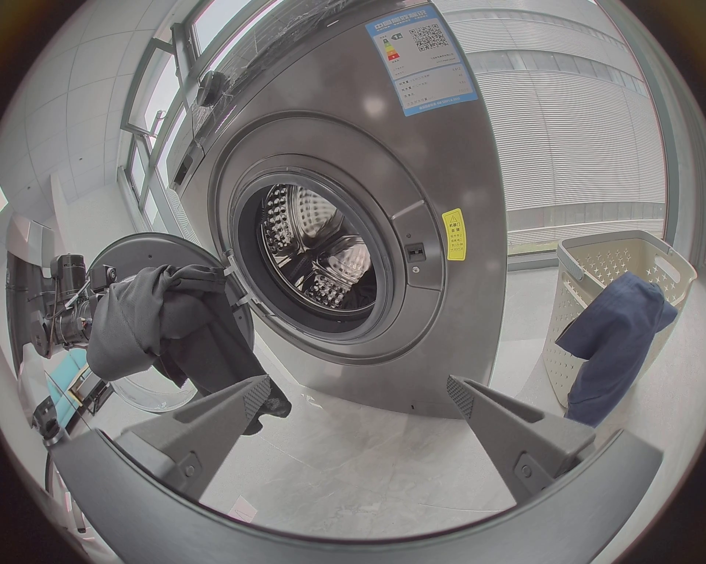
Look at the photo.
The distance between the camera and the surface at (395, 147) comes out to 6.1 inches.
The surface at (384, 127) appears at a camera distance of 5.7 inches.
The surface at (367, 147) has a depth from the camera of 6.5 inches.
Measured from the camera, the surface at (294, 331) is 17.0 inches away.
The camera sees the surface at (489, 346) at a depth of 9.1 inches.
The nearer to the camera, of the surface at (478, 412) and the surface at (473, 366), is the surface at (478, 412).
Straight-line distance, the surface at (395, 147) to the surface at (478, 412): 8.1 inches.
